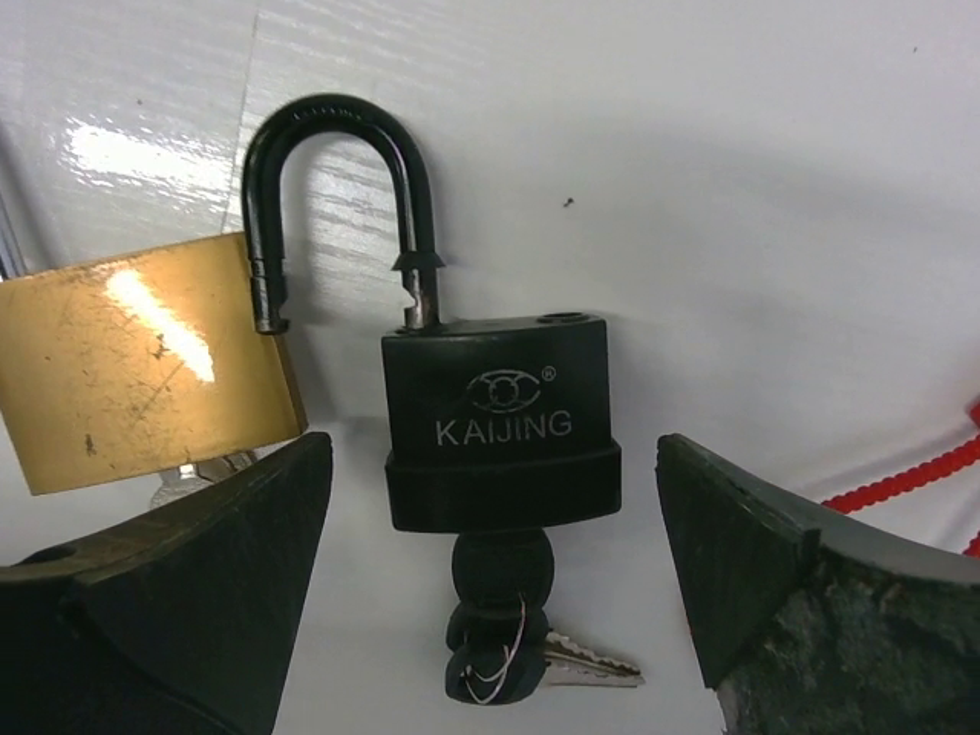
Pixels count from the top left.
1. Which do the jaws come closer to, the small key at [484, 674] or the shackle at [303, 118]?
the small key
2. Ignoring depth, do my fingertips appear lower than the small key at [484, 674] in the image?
no
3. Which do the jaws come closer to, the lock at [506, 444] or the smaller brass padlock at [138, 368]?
the lock
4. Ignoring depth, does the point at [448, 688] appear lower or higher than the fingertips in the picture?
lower
